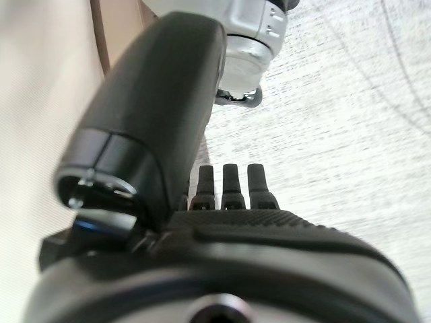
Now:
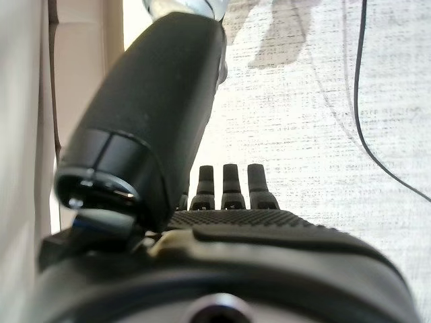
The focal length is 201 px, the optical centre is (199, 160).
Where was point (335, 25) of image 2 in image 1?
[364, 23]
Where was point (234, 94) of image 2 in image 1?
[273, 112]
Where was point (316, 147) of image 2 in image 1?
[374, 146]
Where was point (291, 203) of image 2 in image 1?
[361, 208]
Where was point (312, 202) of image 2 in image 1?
[384, 203]
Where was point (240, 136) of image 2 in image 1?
[290, 151]
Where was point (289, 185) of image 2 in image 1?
[354, 190]
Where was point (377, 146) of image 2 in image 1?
out of view
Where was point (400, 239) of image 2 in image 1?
out of view
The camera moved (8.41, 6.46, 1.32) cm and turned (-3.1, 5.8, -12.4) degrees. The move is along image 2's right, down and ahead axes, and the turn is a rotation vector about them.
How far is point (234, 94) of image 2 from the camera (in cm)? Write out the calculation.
Same point in image 1: (273, 112)
Lens distortion: small
Corrected for the turn = (273, 112) rotated by (3.1, -5.8, 12.4) degrees = (261, 117)
Shift in x = 261 − 234 = 27 px
Pixels from centre = 261 − 199 = 62 px
Depth = (focal length × move right − pixels from centre × move ahead) / shift = (201 × 8.41 − 62 × 1.32) / 27 = (1690.41 − 81.84) / 27 = 1608.57 / 27 = 59.6 cm
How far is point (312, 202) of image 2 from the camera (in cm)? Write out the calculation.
Same point in image 1: (384, 203)
Lens distortion: small
Corrected for the turn = (384, 203) rotated by (3.1, -5.8, 12.4) degrees = (337, 222)
Shift in x = 337 − 312 = 25 px
Pixels from centre = 337 − 199 = 138 px
Depth = (focal length × move right − pixels from centre × move ahead) / shift = (201 × 8.41 − 138 × 1.32) / 25 = (1690.41 − 182.16) / 25 = 1508.25 / 25 = 60.3 cm
